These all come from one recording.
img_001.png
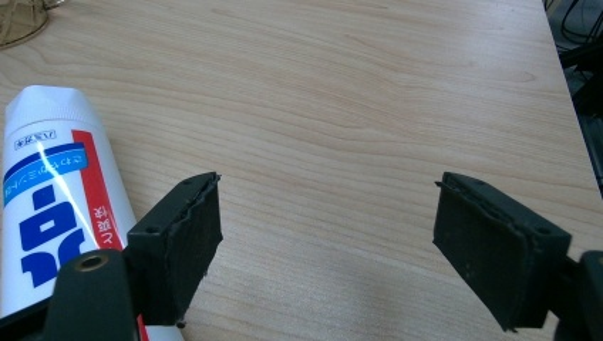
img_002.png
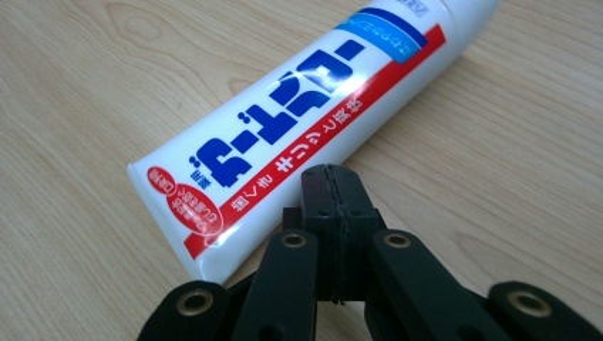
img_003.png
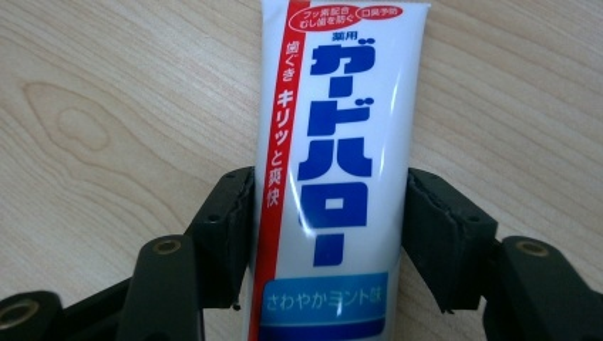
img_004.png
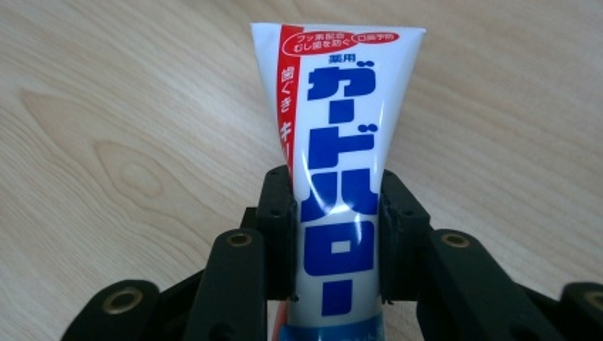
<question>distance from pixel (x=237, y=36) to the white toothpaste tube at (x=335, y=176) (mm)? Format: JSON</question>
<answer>{"result_mm": 119}</answer>
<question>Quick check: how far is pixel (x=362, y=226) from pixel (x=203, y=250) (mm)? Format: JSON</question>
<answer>{"result_mm": 85}</answer>
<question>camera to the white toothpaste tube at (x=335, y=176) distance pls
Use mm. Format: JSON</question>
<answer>{"result_mm": 83}</answer>
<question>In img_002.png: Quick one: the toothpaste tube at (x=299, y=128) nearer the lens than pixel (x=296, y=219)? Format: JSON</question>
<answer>{"result": false}</answer>
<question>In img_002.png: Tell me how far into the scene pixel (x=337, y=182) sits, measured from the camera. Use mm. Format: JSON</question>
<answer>{"result_mm": 87}</answer>
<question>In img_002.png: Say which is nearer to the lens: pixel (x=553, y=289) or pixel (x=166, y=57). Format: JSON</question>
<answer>{"result": "pixel (x=553, y=289)"}</answer>
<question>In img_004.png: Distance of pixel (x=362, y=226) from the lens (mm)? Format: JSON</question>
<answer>{"result_mm": 82}</answer>
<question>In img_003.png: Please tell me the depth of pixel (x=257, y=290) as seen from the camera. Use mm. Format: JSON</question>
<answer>{"result_mm": 69}</answer>
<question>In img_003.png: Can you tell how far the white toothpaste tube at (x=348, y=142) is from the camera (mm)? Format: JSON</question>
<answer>{"result_mm": 86}</answer>
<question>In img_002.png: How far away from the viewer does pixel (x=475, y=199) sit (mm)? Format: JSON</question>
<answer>{"result_mm": 117}</answer>
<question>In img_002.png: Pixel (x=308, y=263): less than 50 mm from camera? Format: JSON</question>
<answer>{"result": false}</answer>
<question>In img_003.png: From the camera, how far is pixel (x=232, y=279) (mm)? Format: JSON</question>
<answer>{"result_mm": 69}</answer>
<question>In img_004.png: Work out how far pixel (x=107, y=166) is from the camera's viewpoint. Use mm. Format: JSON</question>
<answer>{"result_mm": 152}</answer>
